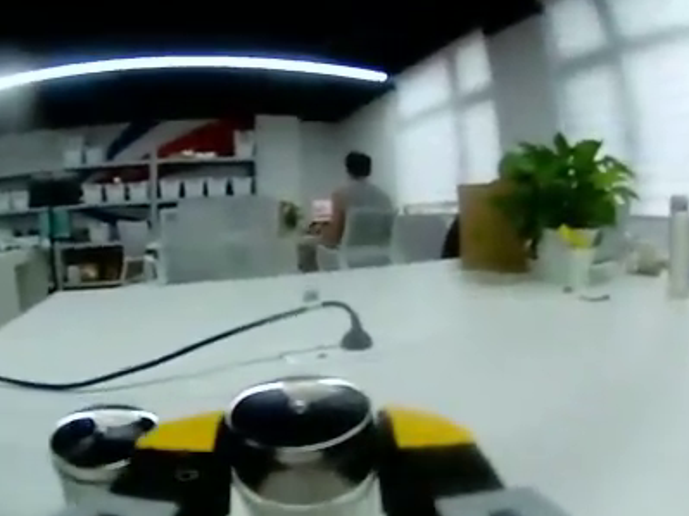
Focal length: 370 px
**Which is the closer of the two, the white table at (558, 378) or the seasoning bottle at (303, 511)?**
The seasoning bottle.

**depth of the spot at (408, 151)
Round it.**
~14 ft.

**Looking at this photo, what's the depth of the spot at (145, 216)? Round it.**
~14 ft.

**Give me the range from the camera to the spot at (156, 37). Round it.**
~9 ft.

